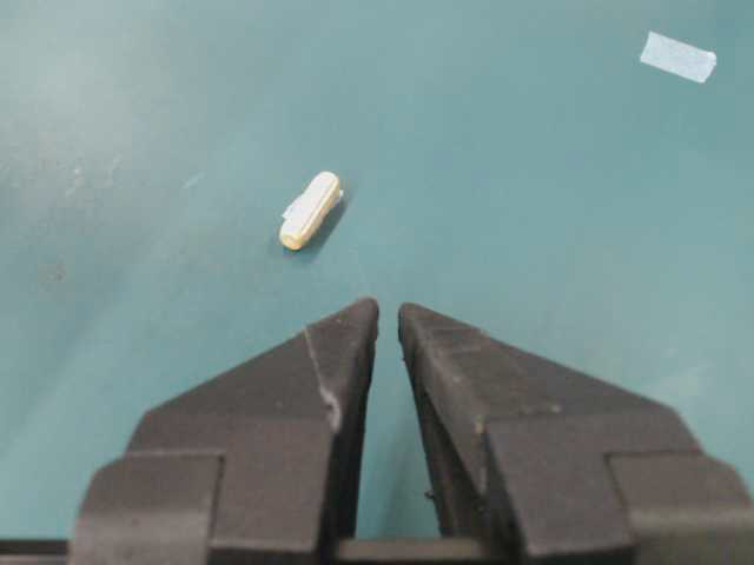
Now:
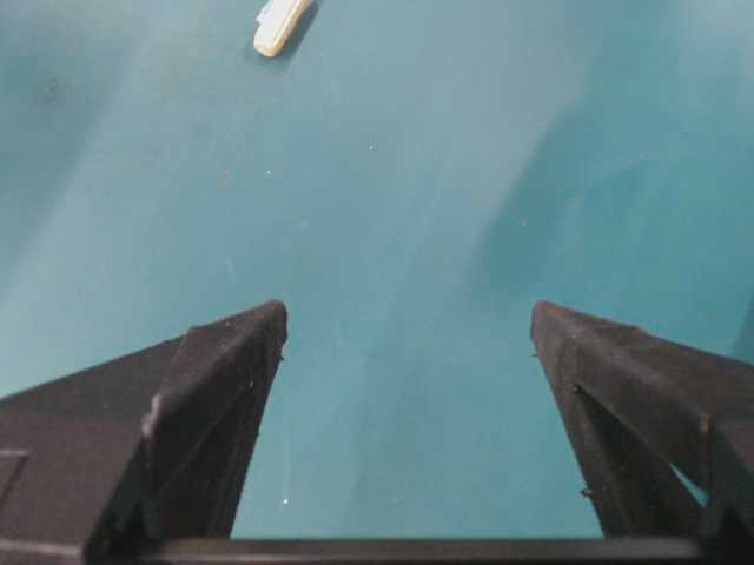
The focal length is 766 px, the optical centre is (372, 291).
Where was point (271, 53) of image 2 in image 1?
[298, 244]
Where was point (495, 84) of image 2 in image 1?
[533, 280]
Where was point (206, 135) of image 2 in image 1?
[224, 325]
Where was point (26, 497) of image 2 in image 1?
on the gripper
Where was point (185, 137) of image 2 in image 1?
[201, 326]
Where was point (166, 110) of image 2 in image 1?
[182, 298]
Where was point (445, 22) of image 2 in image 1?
[476, 223]
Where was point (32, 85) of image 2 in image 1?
[39, 272]
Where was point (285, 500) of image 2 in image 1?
out of view
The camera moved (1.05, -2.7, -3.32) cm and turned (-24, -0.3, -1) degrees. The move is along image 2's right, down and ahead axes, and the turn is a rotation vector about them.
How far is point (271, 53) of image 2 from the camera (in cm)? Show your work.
In image 1: (298, 244)
Lens distortion: small
Without the rotation = (298, 244) rotated by (24, 0.3, 1) degrees = (297, -109)
Parallax in y = -109 - 53 = -162 px
Pixels from centre = -109 - 291 = -400 px
Depth = (focal length * move down - pixels from centre * move ahead) / parallax = (766 * (-2.7) - (-400) * (-3.32)) / (-162) = (-2068.2 - 1328) / (-162) = -3396.2 / (-162) = 21.0 cm
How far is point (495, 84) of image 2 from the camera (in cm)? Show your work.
In image 1: (533, 280)
Lens distortion: small
Without the rotation = (533, 280) rotated by (24, 0.3, 1) degrees = (557, -60)
Parallax in y = -60 - 84 = -144 px
Pixels from centre = -60 - 291 = -351 px
Depth = (focal length * move down - pixels from centre * move ahead) / parallax = (766 * (-2.7) - (-351) * (-3.32)) / (-144) = (-2068.2 - 1165.32) / (-144) = -3233.52 / (-144) = 22.5 cm
